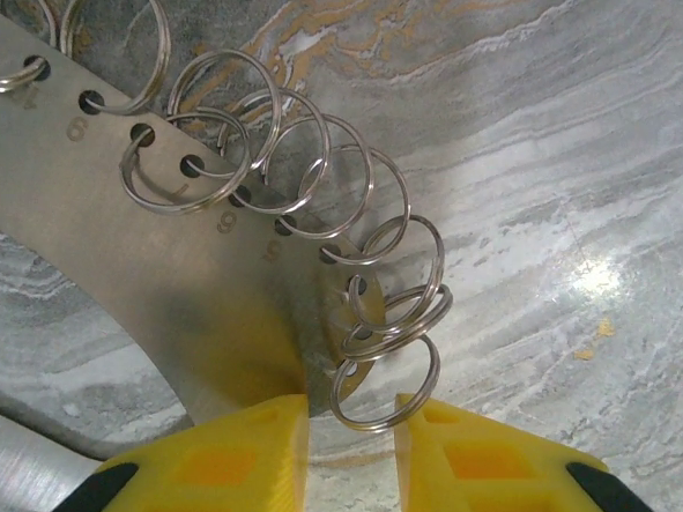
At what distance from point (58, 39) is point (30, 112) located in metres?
0.014

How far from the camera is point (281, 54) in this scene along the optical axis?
8.5 centimetres

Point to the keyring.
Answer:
(432, 372)

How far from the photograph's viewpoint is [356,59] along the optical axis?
8.7 cm

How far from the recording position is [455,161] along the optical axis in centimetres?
9.3

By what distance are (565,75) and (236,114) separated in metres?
0.068

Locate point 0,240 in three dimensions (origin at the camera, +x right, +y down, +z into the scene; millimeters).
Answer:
(-63, -3, 83)

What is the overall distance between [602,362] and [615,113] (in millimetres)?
56

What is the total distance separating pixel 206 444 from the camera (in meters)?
0.071

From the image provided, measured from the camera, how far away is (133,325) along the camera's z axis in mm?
88

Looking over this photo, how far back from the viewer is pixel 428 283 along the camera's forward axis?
9.2 centimetres

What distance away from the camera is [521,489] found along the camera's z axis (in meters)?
0.058

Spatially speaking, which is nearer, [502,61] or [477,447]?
[477,447]

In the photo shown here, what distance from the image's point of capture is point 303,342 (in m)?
0.091

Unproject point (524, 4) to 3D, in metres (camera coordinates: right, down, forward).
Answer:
(0.037, -0.051, 0.090)

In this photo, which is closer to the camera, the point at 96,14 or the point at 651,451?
the point at 96,14

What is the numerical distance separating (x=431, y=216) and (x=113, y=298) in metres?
0.065
